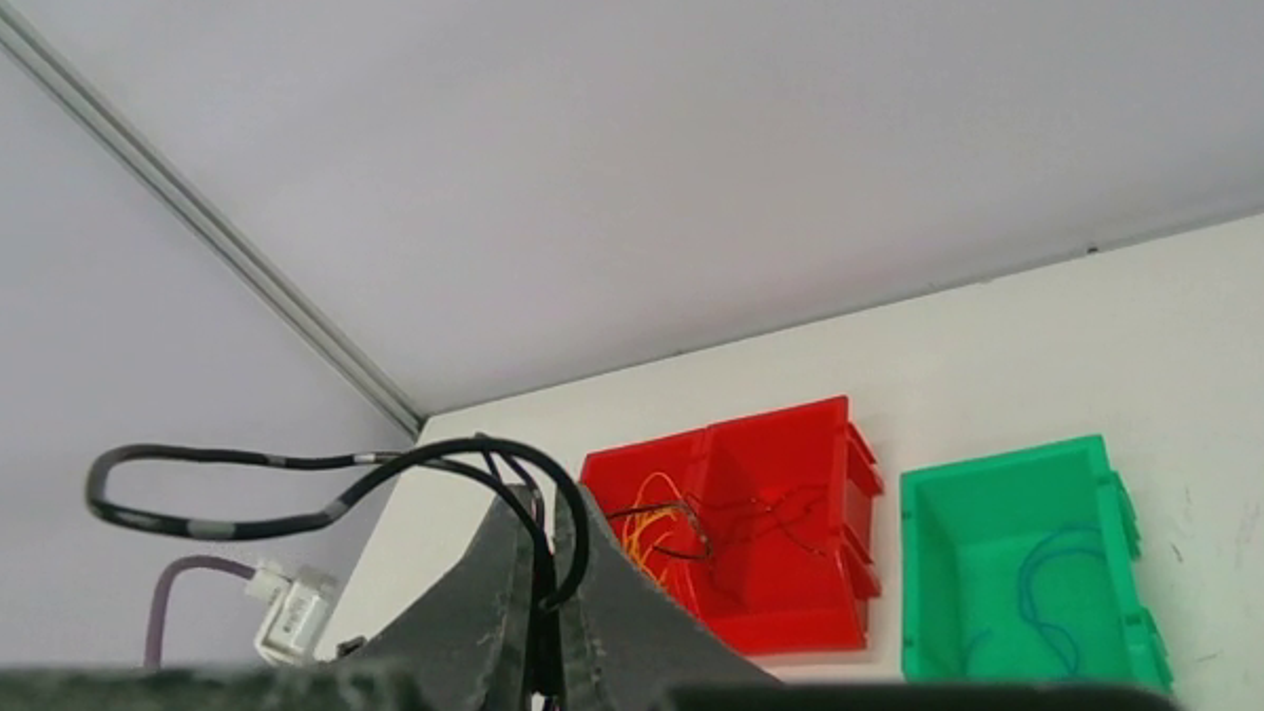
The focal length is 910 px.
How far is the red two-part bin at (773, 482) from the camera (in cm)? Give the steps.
Actual size ≈ 18.4 cm
Edge pixels: (719, 422), (769, 653)
Size in the image = √((769 − 719)² + (653 − 422)²) = 236 px
Distance from the camera = focal length × actual size ÷ size in the image = 910 × 18.4 ÷ 236 = 70.9 cm
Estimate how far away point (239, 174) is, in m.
0.982
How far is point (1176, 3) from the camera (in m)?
0.591
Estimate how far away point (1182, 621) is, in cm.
51.3
